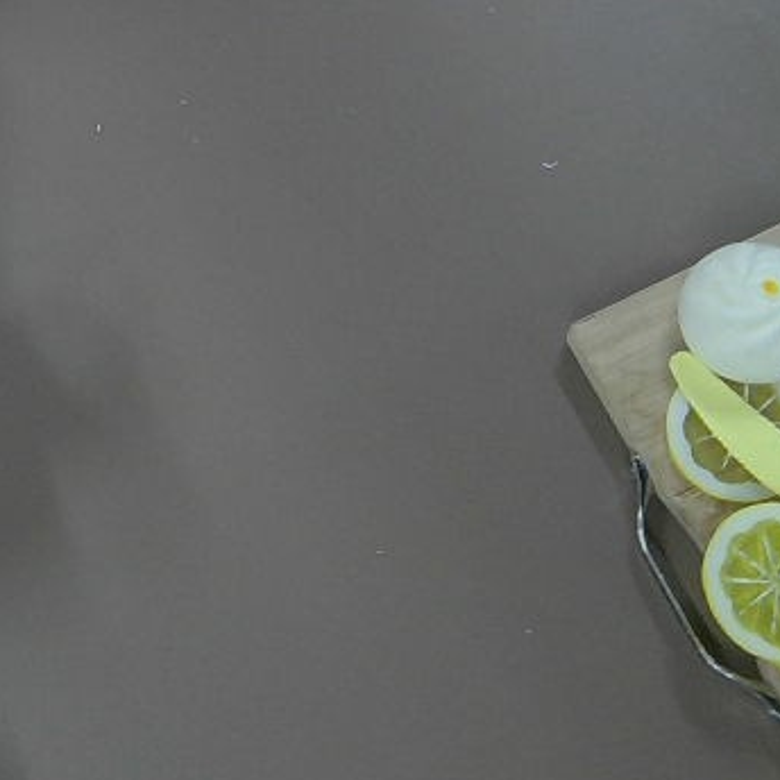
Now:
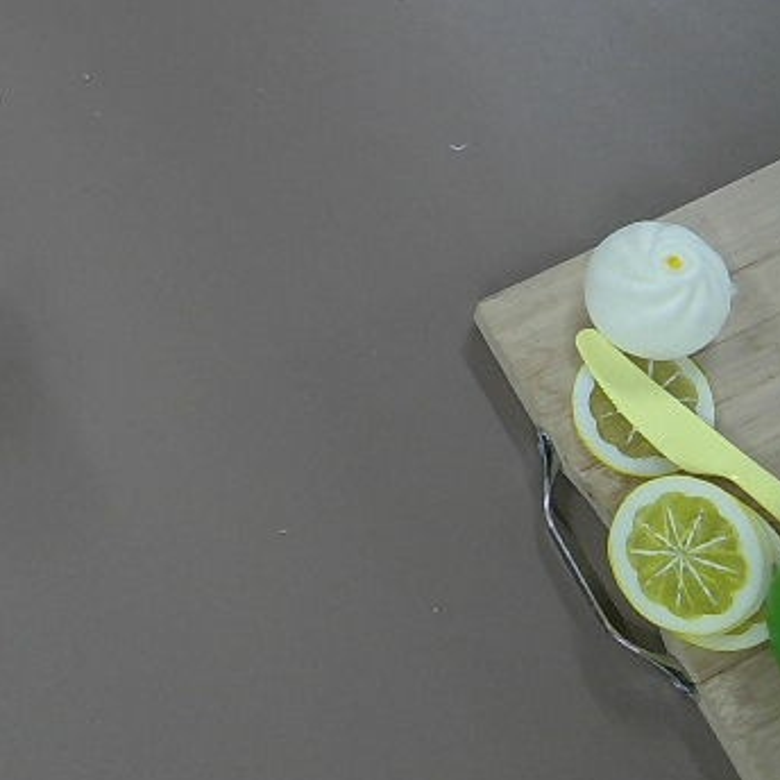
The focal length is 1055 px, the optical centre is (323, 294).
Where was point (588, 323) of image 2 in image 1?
[682, 345]
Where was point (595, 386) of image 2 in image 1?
[689, 410]
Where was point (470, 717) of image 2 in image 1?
[564, 736]
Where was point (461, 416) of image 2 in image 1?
[554, 437]
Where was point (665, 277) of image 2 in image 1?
[761, 303]
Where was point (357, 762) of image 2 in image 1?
[453, 777]
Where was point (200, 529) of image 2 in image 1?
[299, 547]
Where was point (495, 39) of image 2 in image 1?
[586, 53]
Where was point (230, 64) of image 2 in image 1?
[321, 86]
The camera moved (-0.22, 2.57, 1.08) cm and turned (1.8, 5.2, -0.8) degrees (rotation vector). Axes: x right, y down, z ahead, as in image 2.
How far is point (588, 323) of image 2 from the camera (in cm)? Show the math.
In image 1: (682, 345)
Lens distortion: small
Without the rotation = (682, 345) rotated by (-1.8, -5.2, 0.8) degrees = (578, 381)
Parallax in y = 381 - 323 = 58 px
Pixels from centre = 381 - 294 = 87 px
Depth = (focal length * move down - pixels from centre * move ahead) / parallax = (1055 * 2.57 - 87 * 1.08) / 58 = (2711.35 - 93.96) / 58 = 2617.39 / 58 = 45.1 cm
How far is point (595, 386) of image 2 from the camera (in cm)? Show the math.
In image 1: (689, 410)
Lens distortion: small
Without the rotation = (689, 410) rotated by (-1.8, -5.2, 0.8) degrees = (584, 444)
Parallax in y = 444 - 386 = 58 px
Pixels from centre = 444 - 294 = 150 px
Depth = (focal length * move down - pixels from centre * move ahead) / parallax = (1055 * 2.57 - 150 * 1.08) / 58 = (2711.35 - 162) / 58 = 2549.35 / 58 = 44.0 cm
